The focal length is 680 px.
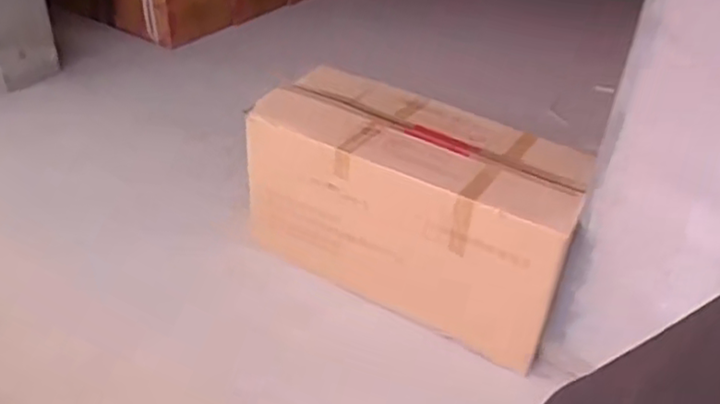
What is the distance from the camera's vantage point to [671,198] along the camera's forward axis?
1340mm

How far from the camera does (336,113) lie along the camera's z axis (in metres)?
1.796

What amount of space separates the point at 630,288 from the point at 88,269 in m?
1.412

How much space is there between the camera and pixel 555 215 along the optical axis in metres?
1.621

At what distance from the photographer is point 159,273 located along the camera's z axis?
1.895 m

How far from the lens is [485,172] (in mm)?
1616

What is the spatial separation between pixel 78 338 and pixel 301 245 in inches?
24.55

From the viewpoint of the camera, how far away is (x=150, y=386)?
65.11 inches

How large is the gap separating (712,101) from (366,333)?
1.107 metres

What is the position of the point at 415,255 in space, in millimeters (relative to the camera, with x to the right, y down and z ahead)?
(142, 135, 1719)

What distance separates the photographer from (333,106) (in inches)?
71.19

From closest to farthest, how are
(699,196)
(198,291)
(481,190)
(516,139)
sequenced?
(699,196) → (481,190) → (516,139) → (198,291)

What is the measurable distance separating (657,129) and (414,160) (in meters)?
0.564

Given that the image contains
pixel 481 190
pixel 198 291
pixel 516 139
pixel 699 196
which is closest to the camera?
pixel 699 196

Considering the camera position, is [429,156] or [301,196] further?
[301,196]

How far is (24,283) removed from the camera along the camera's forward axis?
6.159 ft

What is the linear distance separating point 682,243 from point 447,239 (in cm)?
51.7

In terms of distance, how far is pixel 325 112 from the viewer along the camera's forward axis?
1.794 metres

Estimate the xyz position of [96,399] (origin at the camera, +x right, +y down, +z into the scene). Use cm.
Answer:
(-61.8, 46.4, 158.6)

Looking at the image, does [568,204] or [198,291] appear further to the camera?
[198,291]

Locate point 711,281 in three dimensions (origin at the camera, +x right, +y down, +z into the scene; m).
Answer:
(0.756, 0.172, 1.457)

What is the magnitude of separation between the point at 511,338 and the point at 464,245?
0.292m

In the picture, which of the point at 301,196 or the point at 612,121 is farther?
the point at 301,196
